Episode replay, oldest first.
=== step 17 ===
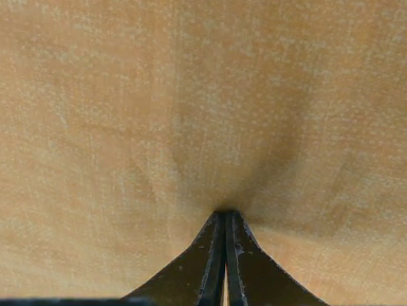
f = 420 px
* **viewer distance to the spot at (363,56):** 9.9 cm.
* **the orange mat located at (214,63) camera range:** 10.7 cm.
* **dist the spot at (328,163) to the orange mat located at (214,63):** 4.5 cm.
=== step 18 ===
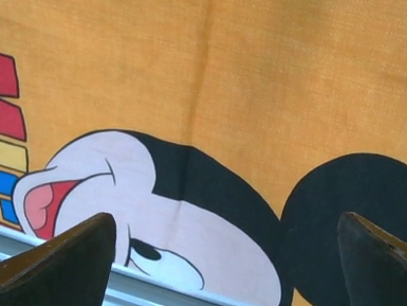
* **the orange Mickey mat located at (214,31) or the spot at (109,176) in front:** The orange Mickey mat located at (214,31).
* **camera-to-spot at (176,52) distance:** 28.7 cm.
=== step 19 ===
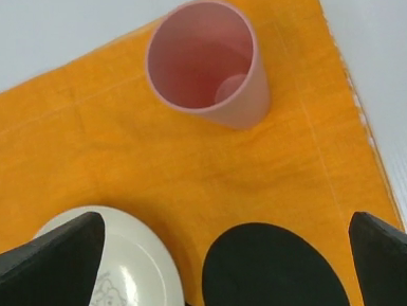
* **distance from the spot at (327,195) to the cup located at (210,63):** 16.6 cm.
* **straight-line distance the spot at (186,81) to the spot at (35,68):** 24.0 cm.
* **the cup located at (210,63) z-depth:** 38.9 cm.
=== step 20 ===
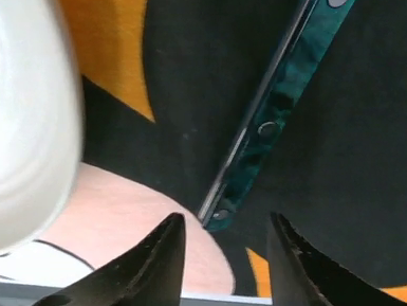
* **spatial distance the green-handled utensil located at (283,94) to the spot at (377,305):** 7.6 cm.
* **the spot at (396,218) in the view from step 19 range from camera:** 36.1 cm.
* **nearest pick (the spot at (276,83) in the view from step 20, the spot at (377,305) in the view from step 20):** The spot at (377,305) in the view from step 20.
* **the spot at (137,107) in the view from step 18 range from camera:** 31.5 cm.
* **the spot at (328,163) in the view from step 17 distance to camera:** 12.1 cm.
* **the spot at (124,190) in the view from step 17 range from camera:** 14.1 cm.
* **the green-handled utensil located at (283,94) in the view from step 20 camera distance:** 13.0 cm.
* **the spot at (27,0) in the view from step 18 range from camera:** 30.2 cm.
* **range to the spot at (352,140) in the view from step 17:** 11.5 cm.
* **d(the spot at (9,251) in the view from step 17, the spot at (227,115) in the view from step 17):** 11.6 cm.
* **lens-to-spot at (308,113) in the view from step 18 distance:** 28.0 cm.
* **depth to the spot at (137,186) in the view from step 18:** 34.7 cm.
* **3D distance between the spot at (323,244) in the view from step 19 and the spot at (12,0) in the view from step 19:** 47.8 cm.
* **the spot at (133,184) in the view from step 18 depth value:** 34.8 cm.
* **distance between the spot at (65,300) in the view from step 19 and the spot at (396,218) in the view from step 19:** 32.5 cm.
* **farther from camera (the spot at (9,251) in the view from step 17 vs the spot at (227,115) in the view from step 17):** The spot at (9,251) in the view from step 17.
